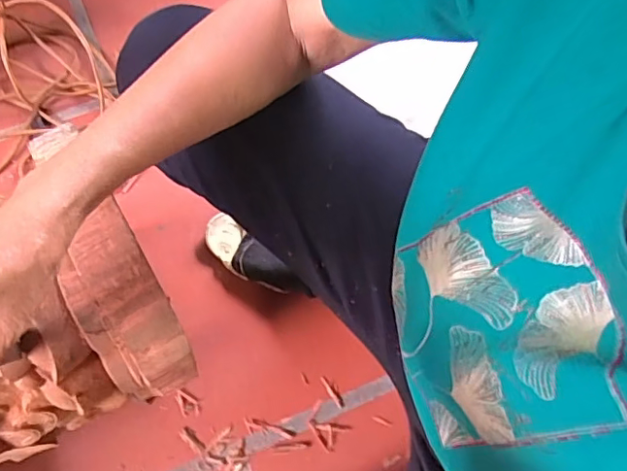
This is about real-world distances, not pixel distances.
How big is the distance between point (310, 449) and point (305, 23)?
0.48m

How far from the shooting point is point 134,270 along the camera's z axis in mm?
396

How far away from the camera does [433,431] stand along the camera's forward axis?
0.39m

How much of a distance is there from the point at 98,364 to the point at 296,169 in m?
0.22

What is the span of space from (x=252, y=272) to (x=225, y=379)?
0.13 m

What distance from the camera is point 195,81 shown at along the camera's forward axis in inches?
12.85

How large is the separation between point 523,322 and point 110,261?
274mm

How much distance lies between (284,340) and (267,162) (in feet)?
1.07

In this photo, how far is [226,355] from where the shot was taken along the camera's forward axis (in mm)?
667

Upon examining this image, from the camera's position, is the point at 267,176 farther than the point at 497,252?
Yes

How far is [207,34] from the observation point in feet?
1.11

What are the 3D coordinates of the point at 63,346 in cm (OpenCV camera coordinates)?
(-18.3, 8.1, 38.1)

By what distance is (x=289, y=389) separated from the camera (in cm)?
66.9

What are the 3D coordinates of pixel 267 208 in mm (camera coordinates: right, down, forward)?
(-39, -22, 435)

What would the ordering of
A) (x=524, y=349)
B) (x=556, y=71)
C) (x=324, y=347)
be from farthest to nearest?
(x=324, y=347)
(x=524, y=349)
(x=556, y=71)

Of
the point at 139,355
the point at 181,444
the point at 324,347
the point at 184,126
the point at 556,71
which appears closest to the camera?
the point at 556,71

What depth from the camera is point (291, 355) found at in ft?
2.25

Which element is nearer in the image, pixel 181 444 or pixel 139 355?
pixel 139 355

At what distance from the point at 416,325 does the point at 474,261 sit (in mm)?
75

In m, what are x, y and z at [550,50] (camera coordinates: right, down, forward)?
(0.101, -0.081, 0.255)

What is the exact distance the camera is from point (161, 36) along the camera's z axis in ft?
1.40

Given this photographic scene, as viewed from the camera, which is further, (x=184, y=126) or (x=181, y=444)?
(x=181, y=444)

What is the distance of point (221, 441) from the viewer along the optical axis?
63.4 cm
